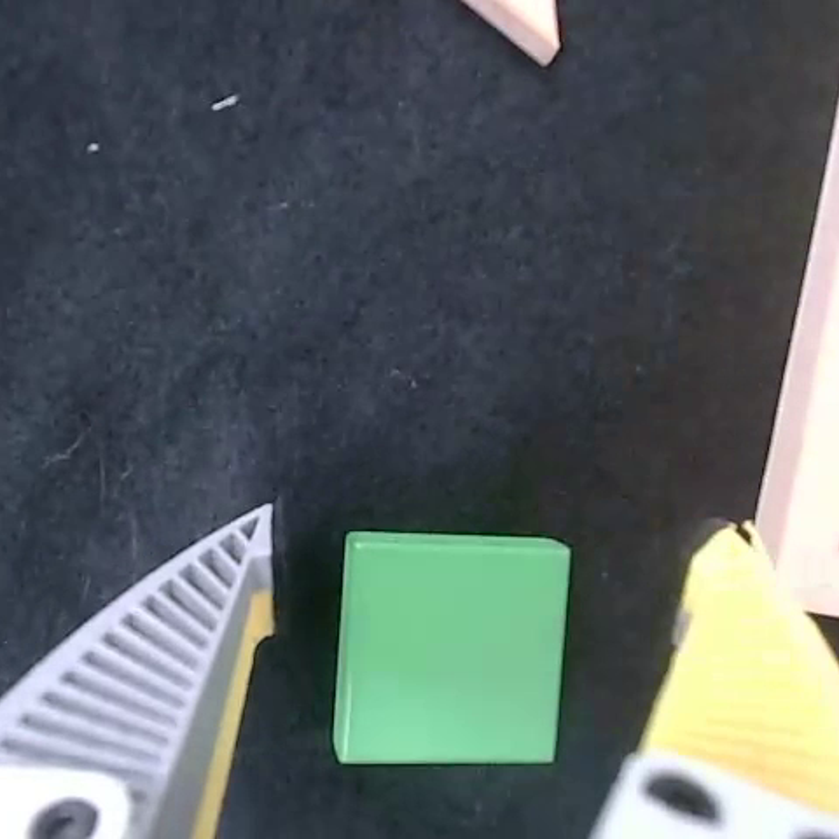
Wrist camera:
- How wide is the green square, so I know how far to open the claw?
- 1.3 in.
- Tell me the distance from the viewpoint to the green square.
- 4.7 in.
